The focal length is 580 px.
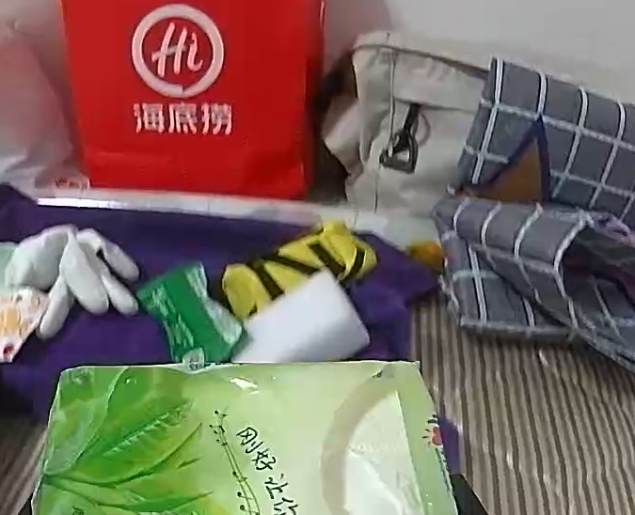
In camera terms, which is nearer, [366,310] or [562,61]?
[366,310]

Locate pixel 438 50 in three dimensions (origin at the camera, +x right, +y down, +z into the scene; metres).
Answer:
(0.107, -0.181, 0.474)

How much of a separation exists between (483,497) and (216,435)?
0.860 ft

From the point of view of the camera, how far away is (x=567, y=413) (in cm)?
36.4

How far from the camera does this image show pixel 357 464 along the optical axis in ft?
0.309

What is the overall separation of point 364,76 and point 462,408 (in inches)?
11.75

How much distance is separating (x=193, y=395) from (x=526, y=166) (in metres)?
0.424

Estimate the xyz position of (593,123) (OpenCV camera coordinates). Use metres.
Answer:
(0.233, -0.117, 0.440)

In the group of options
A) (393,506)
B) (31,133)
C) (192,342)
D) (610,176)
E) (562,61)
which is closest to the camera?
(393,506)

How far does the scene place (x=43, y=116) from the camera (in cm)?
53.5

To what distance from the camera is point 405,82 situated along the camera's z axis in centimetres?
49.4

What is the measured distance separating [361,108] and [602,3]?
0.305 metres

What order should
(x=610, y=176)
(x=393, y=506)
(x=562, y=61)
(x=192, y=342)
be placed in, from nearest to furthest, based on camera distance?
(x=393, y=506), (x=192, y=342), (x=610, y=176), (x=562, y=61)

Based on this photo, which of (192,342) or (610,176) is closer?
(192,342)

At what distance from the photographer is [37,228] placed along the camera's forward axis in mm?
476

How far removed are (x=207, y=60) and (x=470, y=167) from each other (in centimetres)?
24.4

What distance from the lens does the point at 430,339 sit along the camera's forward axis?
421mm

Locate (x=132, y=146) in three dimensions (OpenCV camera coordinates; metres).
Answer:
(-0.177, -0.112, 0.537)

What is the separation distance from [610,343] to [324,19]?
0.421 meters

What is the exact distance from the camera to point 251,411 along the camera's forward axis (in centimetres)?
9.9

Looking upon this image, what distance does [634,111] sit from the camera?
1.453 ft

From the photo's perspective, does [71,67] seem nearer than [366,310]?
No

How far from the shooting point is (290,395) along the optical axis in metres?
0.103
